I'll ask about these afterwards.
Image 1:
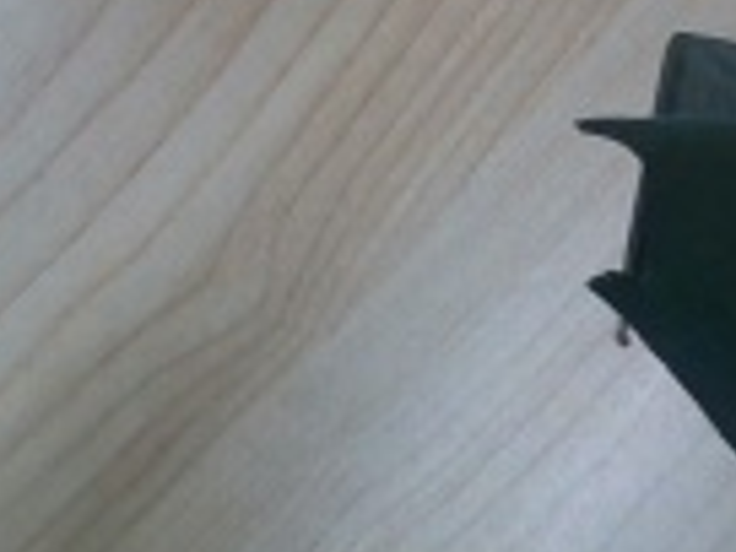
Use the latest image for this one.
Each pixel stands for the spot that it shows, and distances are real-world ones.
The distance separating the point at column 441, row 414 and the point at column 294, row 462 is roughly 2.4 cm.
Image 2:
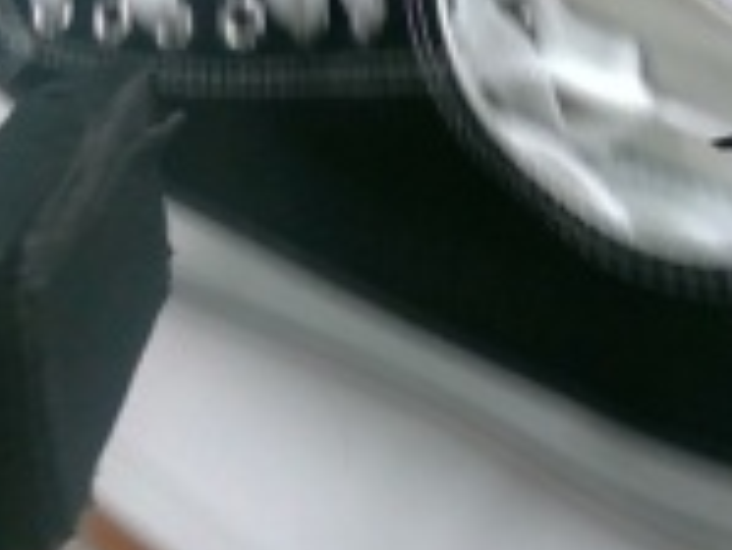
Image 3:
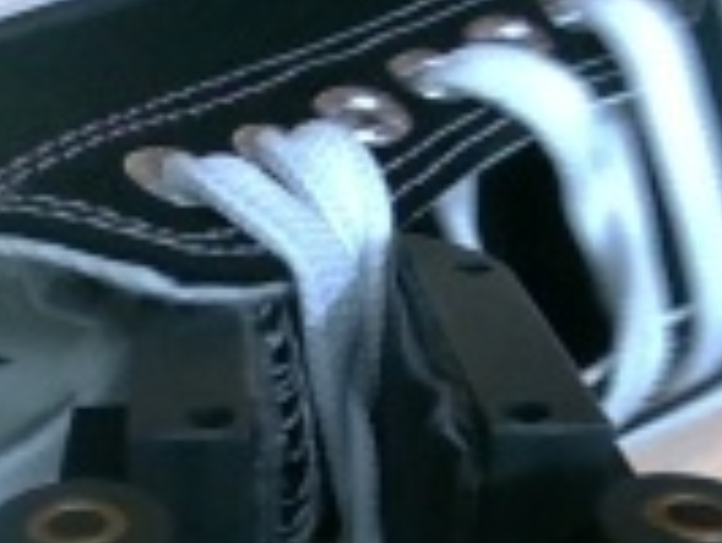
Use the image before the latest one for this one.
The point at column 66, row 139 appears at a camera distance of 9.3 cm.
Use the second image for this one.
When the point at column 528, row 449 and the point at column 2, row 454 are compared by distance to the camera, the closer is the point at column 2, row 454.
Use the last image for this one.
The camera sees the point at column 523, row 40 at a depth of 14.0 cm.
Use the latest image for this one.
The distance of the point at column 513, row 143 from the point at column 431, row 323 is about 3.9 cm.
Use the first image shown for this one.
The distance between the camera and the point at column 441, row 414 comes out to 18.6 cm.
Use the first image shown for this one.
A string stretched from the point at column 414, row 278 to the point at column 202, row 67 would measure 4.7 cm.
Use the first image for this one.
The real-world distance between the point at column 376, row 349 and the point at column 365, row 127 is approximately 3.6 cm.
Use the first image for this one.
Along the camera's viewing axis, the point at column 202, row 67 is 18.9 cm out.
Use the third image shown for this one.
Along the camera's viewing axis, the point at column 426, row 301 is 10.4 cm out.
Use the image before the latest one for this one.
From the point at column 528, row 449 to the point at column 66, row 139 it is 12.6 cm.
